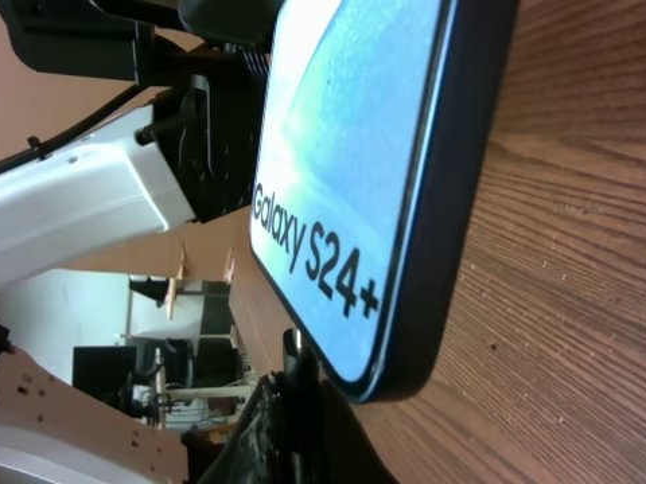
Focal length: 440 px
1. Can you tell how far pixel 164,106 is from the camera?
Around 228 millimetres
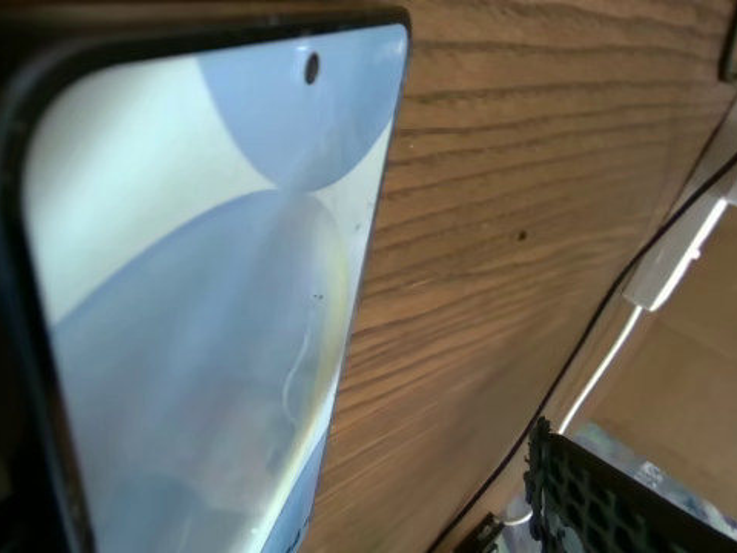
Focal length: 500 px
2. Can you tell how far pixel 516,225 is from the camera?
Around 180 millimetres
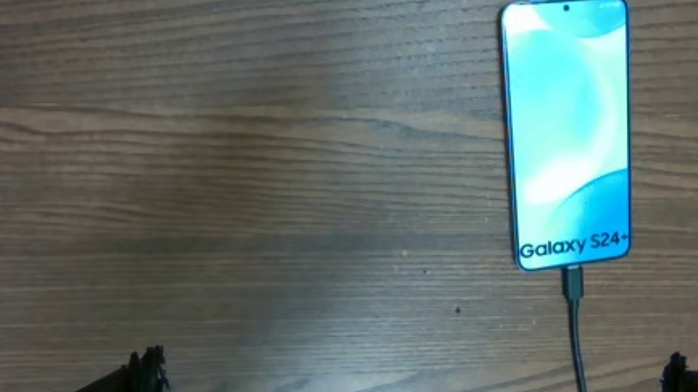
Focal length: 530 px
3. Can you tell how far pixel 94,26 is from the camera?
Around 290 millimetres
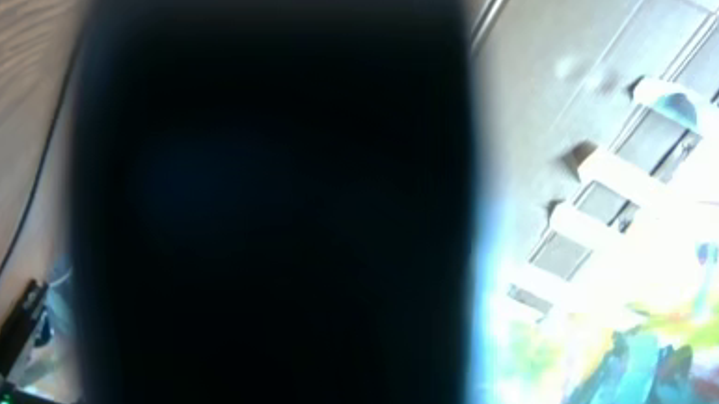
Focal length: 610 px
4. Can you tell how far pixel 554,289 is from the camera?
Around 1224 millimetres
